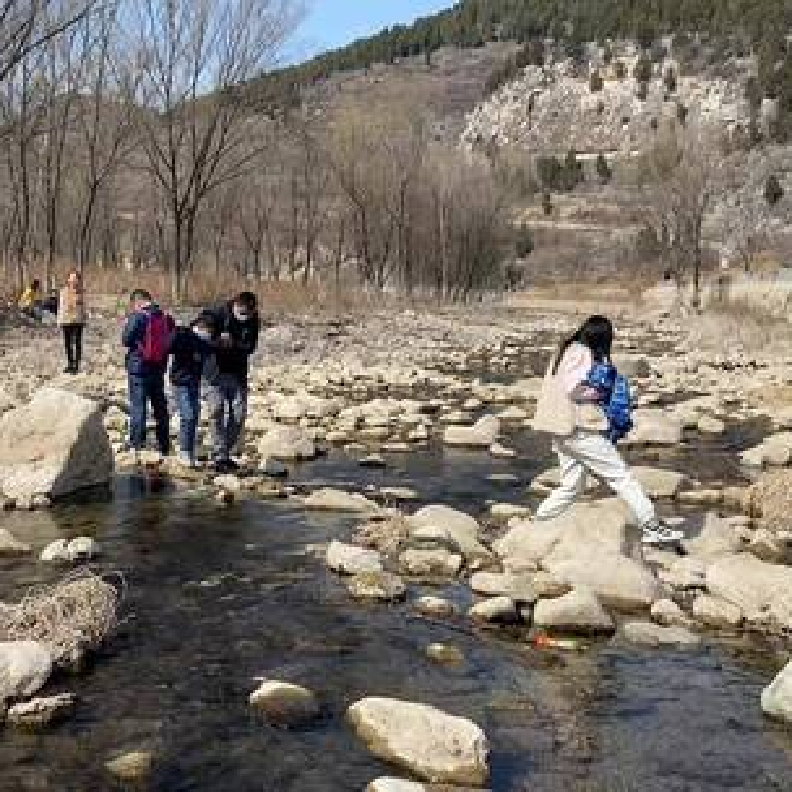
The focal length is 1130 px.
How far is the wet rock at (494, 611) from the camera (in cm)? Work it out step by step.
Edges: (467, 611), (521, 611)
Real size ≈ 35.5 cm
Size in pixels = 521 - 467 = 54 px
Distance = focal length · real size / size in pixels = 1130 · 35.5 / 54 = 742.9 cm
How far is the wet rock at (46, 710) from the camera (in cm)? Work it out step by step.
Edges: (5, 718), (75, 706)
Real size ≈ 36.3 cm
Size in pixels = √((75 - 5)² + (718 - 706)²) = 71 px
Distance = focal length · real size / size in pixels = 1130 · 36.3 / 71 = 577.7 cm
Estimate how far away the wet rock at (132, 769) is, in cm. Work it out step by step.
Edges: (104, 765), (155, 765)
Real size ≈ 23.8 cm
Size in pixels = 155 - 104 = 51 px
Distance = focal length · real size / size in pixels = 1130 · 23.8 / 51 = 527.3 cm
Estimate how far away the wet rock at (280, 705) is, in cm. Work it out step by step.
Edges: (248, 695), (321, 710)
Real size ≈ 39.8 cm
Size in pixels = √((321 - 248)² + (710 - 695)²) = 75 px
Distance = focal length · real size / size in pixels = 1130 · 39.8 / 75 = 599.7 cm
